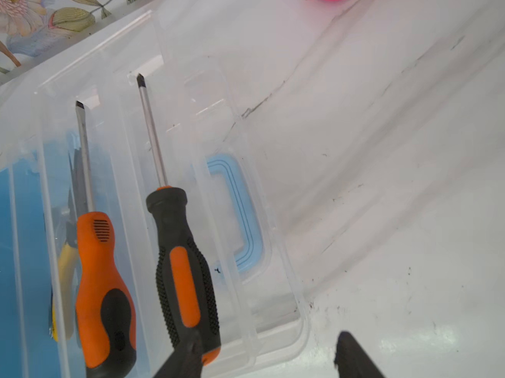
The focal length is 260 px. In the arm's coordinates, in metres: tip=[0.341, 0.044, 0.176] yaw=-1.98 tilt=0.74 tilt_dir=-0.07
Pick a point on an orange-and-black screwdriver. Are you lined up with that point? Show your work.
Orange-and-black screwdriver: pixel (182, 270)
Going straight down, the gripper lands at: (313, 295)
Offset right in the picture ≈ -0.053 m
Offset up in the picture ≈ 0.025 m
Picture right, in the arm's axes = (cos(yaw), sin(yaw)) = (cos(-1.98), sin(-1.98)) = (-0.398, -0.917)
Picture up, in the arm's axes = (-sin(yaw), cos(yaw)) = (0.917, -0.398)
Move = offset right × picture right + offset up × picture up = -0.053 × (-0.398, -0.917) + 0.025 × (0.917, -0.398) = (0.044, 0.039) m
New position = tip + move = (0.341, 0.044) + (0.044, 0.039) = (0.385, 0.083) m
Distance to move = √(0.044² + 0.039²) = 0.059 m
Lined up (within 0.02 m)? 0.059 ≥ 0.02, so no
